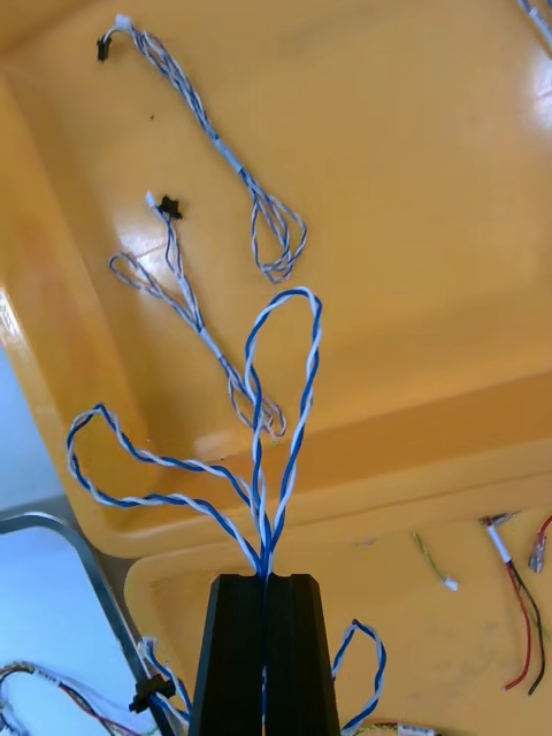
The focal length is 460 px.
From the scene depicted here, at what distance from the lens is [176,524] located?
0.23 meters

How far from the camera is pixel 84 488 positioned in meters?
0.23

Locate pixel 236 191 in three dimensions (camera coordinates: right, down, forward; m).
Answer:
(-0.016, -0.096, 0.247)

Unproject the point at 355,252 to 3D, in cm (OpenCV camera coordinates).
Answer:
(4.8, -6.2, 24.3)

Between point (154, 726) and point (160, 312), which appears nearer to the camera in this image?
point (160, 312)

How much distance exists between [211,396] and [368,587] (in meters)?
0.16

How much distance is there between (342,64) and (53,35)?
158 mm

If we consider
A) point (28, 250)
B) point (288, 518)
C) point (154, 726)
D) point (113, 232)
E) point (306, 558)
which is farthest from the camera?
point (154, 726)

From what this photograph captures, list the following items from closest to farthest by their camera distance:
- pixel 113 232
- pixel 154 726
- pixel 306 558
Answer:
pixel 113 232, pixel 306 558, pixel 154 726

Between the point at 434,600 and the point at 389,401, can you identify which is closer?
the point at 389,401

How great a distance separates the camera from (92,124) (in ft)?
0.83

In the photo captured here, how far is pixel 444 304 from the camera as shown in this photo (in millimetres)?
241

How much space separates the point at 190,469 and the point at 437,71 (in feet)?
0.83

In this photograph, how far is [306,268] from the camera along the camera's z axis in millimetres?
250

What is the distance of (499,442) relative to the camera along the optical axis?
0.20 m

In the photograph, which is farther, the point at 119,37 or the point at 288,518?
the point at 119,37

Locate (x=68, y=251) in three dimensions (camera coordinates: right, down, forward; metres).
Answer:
(-0.118, -0.069, 0.268)

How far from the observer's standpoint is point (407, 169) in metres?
0.23

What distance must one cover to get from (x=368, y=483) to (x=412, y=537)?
0.313 ft

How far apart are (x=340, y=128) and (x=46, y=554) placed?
34.2 centimetres

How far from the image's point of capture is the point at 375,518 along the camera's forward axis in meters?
0.21

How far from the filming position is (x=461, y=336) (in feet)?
0.80

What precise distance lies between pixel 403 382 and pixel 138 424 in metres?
0.16
